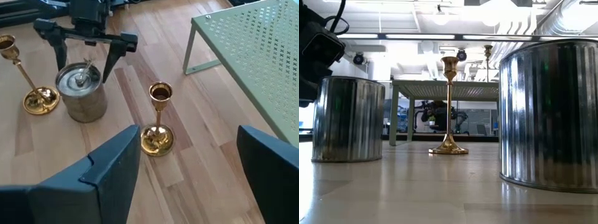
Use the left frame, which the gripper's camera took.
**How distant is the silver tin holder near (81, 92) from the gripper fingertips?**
32.2 cm

